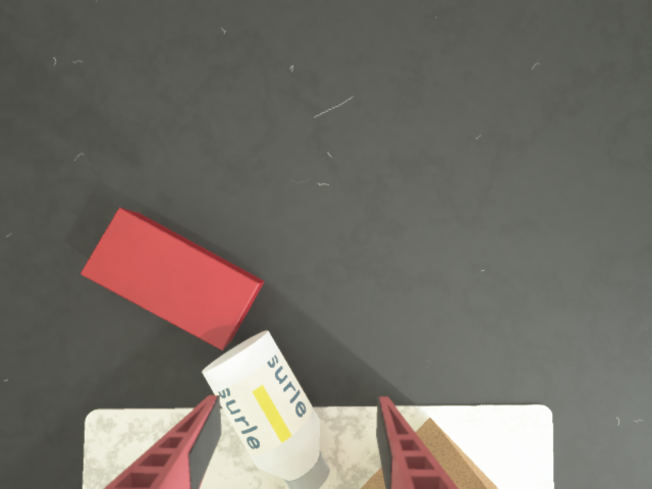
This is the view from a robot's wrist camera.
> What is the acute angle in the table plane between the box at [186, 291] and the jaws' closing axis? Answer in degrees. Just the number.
28
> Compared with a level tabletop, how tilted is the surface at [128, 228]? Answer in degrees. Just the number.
0
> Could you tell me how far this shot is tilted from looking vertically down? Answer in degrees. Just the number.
4
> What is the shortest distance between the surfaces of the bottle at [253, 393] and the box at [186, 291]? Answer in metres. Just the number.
0.005
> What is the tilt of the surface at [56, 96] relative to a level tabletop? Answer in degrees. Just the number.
0
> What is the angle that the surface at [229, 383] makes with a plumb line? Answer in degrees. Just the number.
74
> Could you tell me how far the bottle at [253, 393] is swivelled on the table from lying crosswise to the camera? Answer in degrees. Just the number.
60
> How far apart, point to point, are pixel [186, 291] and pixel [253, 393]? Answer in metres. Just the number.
0.082
